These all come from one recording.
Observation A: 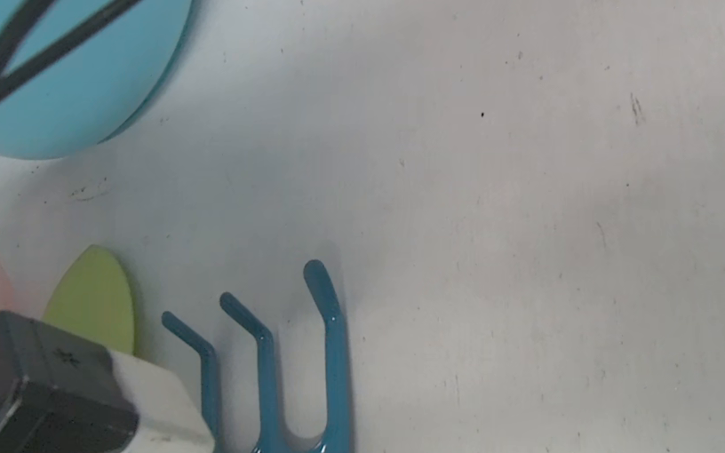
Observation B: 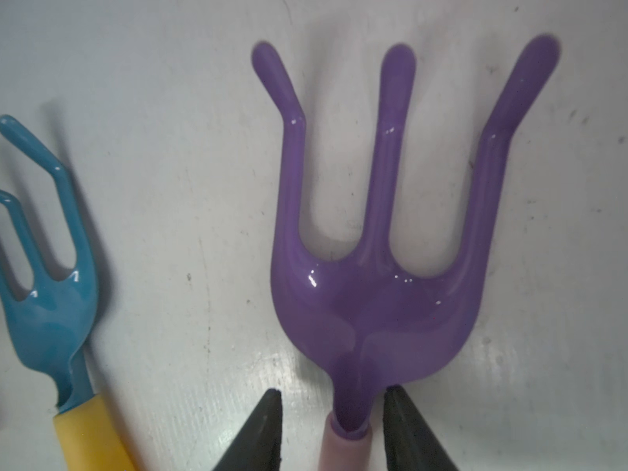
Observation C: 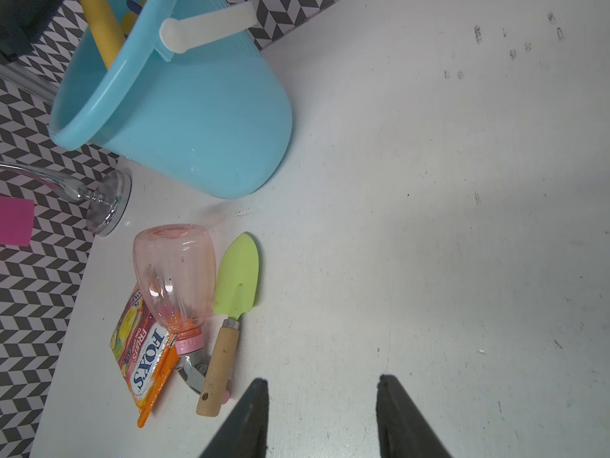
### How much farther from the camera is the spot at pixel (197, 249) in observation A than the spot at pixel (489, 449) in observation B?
17.4 centimetres

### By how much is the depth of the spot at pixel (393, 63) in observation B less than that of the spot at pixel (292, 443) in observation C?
13.0 centimetres

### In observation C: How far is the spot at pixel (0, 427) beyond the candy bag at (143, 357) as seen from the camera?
15.3 centimetres

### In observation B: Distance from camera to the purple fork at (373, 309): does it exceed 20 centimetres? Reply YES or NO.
NO

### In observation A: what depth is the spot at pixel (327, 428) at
21.2 centimetres

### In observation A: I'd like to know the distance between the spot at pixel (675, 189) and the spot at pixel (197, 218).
19.0 centimetres

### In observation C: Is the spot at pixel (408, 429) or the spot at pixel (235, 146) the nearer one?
the spot at pixel (408, 429)

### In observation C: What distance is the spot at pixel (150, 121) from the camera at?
21.1 centimetres

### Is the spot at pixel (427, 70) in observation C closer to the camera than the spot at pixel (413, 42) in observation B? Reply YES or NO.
NO

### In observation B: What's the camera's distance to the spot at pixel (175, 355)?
11.6 centimetres

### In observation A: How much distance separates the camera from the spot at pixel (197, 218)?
26.6 centimetres

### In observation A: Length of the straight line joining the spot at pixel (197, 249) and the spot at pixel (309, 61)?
9.0 centimetres

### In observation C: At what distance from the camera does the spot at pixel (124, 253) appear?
48.5 centimetres

